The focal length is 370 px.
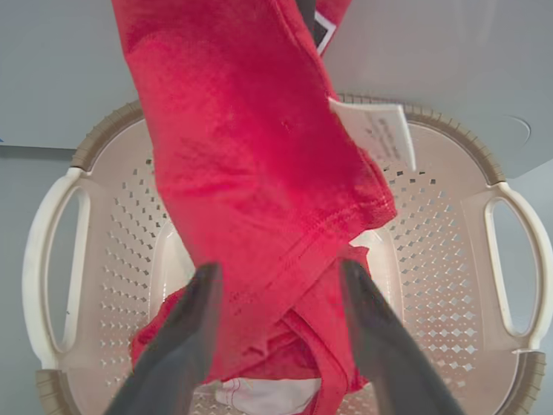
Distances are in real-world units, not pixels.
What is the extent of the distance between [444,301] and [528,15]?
0.183 m

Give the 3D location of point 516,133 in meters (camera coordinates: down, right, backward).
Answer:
(-0.066, 0.215, -0.317)

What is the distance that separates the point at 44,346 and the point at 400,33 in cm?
25.0

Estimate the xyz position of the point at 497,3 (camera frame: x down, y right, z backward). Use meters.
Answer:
(-0.102, 0.111, -0.176)

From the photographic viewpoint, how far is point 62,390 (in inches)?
7.44

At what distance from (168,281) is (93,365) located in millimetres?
91

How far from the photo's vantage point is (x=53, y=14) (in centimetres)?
17.5

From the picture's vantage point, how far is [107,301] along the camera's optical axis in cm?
24.5

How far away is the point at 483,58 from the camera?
21.7 centimetres

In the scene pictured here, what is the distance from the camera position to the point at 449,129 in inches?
9.26

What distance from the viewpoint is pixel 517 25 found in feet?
0.627

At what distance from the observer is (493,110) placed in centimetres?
27.8

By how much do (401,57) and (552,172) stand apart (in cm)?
35.5

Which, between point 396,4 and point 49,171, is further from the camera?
point 49,171

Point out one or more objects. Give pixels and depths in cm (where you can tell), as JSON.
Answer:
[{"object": "basket", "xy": [440, 258], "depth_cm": 25.9}, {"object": "clothes", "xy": [246, 133]}]

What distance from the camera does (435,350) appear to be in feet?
0.823

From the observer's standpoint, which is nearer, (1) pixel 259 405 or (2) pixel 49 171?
(1) pixel 259 405
